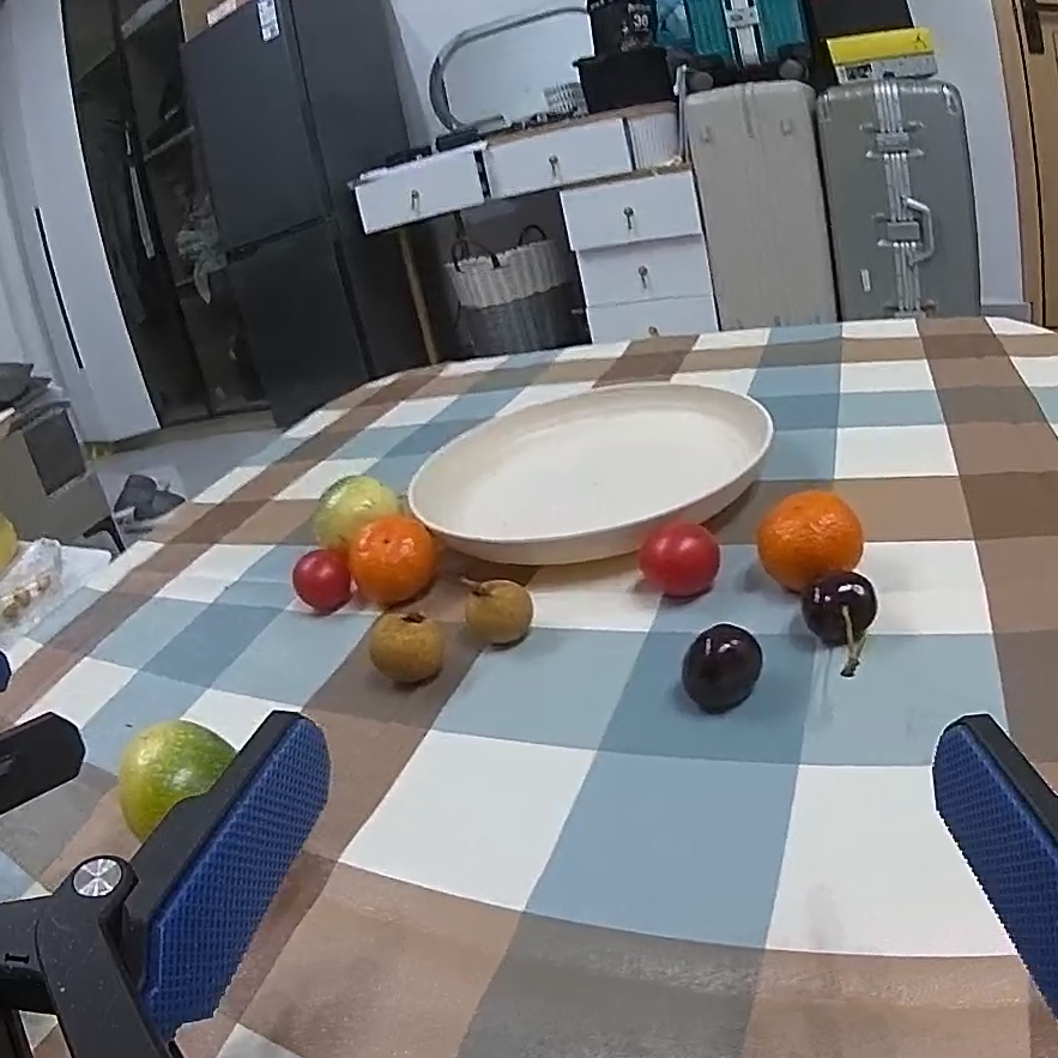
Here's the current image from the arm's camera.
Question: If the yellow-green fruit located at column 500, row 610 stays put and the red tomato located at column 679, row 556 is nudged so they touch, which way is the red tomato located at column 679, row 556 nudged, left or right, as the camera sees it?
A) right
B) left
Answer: B

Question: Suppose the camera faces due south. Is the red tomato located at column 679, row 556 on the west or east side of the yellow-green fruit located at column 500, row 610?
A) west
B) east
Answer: A

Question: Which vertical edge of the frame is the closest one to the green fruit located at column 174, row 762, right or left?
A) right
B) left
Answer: B

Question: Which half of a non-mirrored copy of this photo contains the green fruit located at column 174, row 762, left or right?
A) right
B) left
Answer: B

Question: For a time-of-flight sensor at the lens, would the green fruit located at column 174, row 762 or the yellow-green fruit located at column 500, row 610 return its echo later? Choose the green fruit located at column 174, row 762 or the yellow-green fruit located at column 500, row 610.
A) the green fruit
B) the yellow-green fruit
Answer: B

